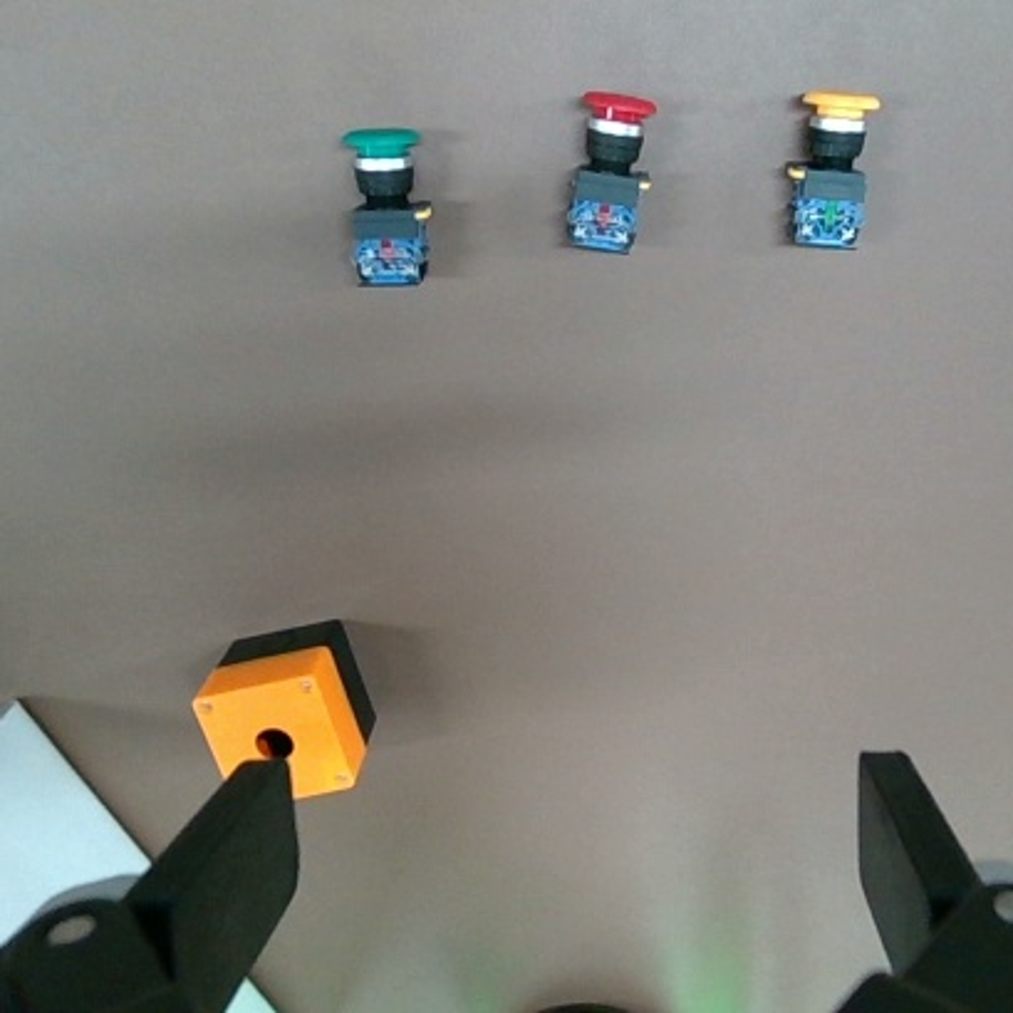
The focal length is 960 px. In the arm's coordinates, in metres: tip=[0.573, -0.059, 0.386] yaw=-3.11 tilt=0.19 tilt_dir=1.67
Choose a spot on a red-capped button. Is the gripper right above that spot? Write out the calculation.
Red-capped button: at (610, 107)
Spot straight below the gripper: (603, 322)
Gap right in the picture ≈ 0.007 m
Gap up in the picture ≈ 0.113 m
Picture right, in the arm's axes = (cos(yaw), sin(yaw)) = (cos(-3.11), sin(-3.11)) = (-1.000, -0.032)
Picture up, in the arm's axes = (-sin(yaw), cos(yaw)) = (0.032, -1.000)
Move = gap right · picture right + gap up · picture up = 0.007 · (-1.000, -0.032) + 0.113 · (0.032, -1.000) = (-0.003, -0.113) m
New position = tip + move = (0.573, -0.059) + (-0.003, -0.113) = (0.570, -0.172) m
Distance to move = √((-0.003)² + (-0.113)²) = 0.113 m
Lined up (within 0.02 m)? 0.113 ≥ 0.02, so no
